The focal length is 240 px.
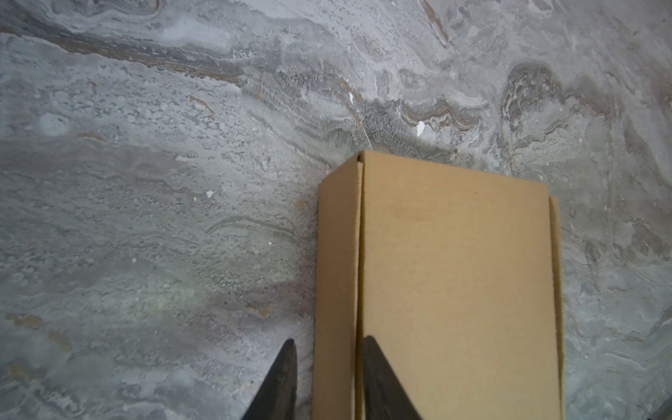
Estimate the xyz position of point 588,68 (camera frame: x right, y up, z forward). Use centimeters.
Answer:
(32.2, 17.2, 29.2)

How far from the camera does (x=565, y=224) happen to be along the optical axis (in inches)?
9.96

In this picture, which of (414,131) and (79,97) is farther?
(414,131)

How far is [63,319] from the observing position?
10.5 centimetres

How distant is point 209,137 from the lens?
132 mm

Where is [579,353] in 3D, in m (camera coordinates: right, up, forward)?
(0.264, -0.134, 0.247)

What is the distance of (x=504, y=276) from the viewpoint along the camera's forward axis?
0.14m

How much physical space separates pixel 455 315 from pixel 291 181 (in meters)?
0.11

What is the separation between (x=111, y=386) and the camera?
110 mm

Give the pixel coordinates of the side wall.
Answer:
(336, 272)

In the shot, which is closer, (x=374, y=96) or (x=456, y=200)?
(x=456, y=200)

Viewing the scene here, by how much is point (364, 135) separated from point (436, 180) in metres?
0.07

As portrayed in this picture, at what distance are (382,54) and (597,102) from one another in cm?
31.9

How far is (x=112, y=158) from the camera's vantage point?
11.6 cm

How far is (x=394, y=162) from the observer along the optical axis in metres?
0.11

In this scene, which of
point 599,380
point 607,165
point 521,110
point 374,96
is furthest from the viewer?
point 607,165

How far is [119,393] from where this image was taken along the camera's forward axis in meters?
0.11

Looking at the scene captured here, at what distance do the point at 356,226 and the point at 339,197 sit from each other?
23 millimetres
